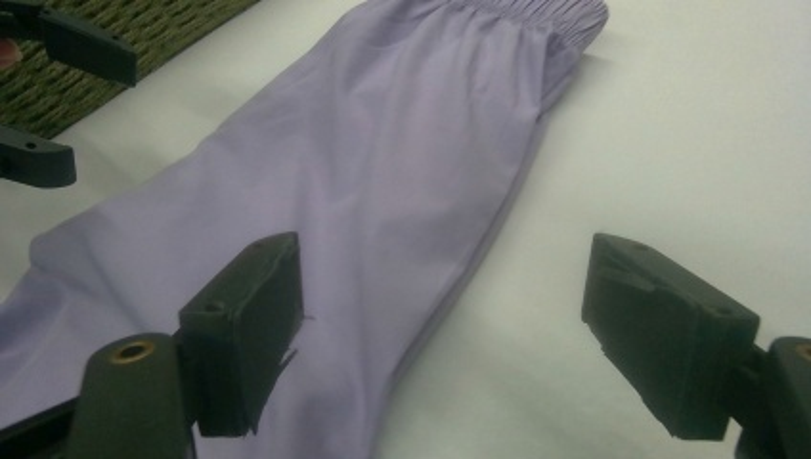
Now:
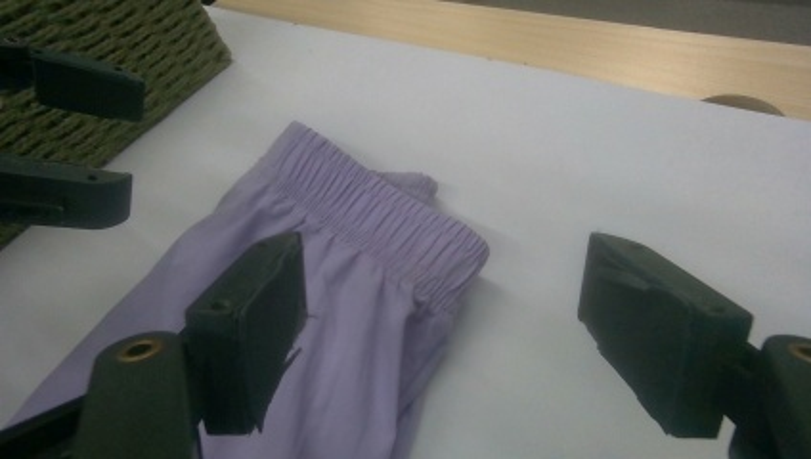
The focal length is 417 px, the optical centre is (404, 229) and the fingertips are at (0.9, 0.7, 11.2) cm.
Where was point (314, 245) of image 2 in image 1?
[458, 19]
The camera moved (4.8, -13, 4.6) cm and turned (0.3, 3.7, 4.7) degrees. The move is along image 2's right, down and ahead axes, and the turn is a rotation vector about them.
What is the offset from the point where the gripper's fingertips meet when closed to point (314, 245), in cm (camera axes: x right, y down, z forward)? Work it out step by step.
Match in image 1: (458, 19)
Lens distortion: small
With the camera's turn undone = (458, 19) rotated by (-0.3, -3.7, -4.7) degrees = (414, 20)
Disparity in y = 20 - 245 = -225 px
Pixels from centre = 20 - 229 = -209 px
Depth = (focal length * move down - pixels from centre * move ahead) / disparity = (417 * (-13) - (-209) * 4.6) / (-225) = (-5421 - (-961.4)) / (-225) = -4459.6 / (-225) = 19.8 cm
Right of the camera = (x - centre x) * depth / focal length = (314 - 404) * 19.8 / 417 = -4.3 cm
Down from the camera = (y - centre y) * depth / focal length = (245 - 229) * 19.8 / 417 = 0.8 cm
From the fingertips = (right, down, depth) - fingertips = (-4.3, 0.8, 19.8) - (0.9, 0.7, 11.2) = (-5.2, 0.1, 8.6) cm
If I closed now, would that point be between the fingertips? no
